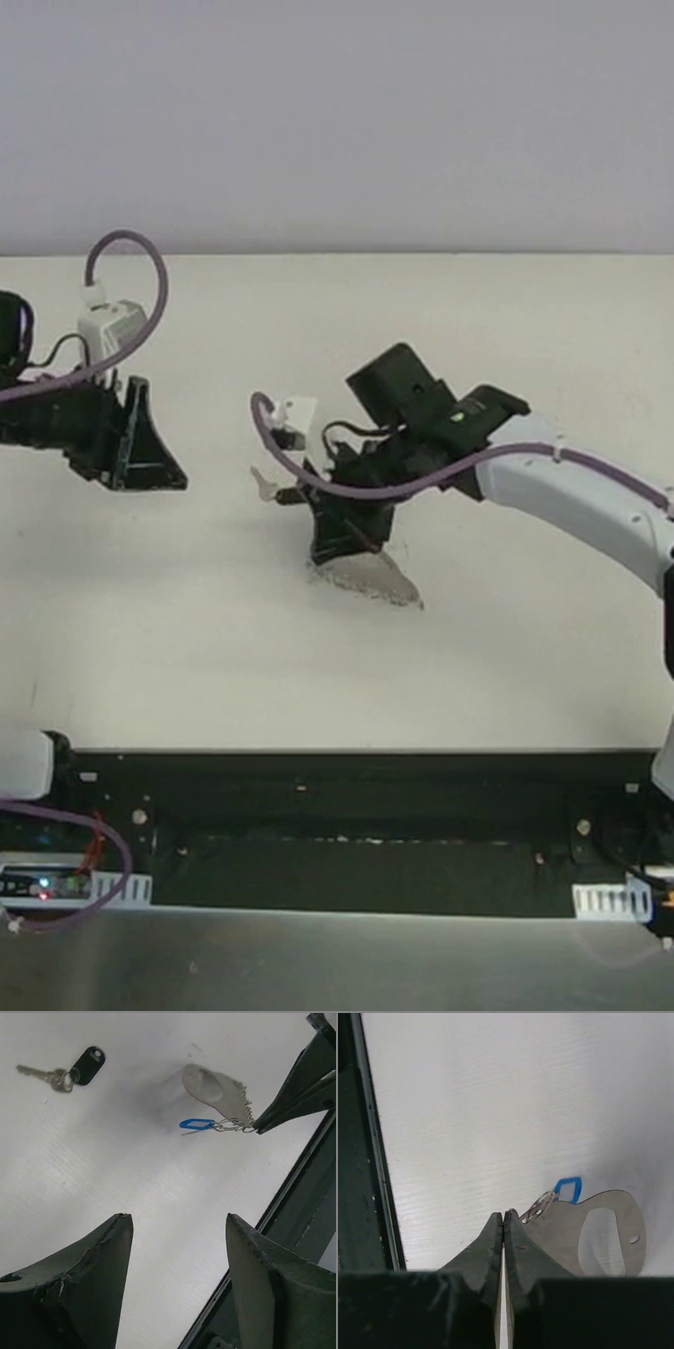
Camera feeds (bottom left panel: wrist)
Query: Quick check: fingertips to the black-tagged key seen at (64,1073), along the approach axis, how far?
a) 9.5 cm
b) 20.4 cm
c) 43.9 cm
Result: b)
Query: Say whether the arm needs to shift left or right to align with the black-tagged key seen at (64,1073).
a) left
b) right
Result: a)
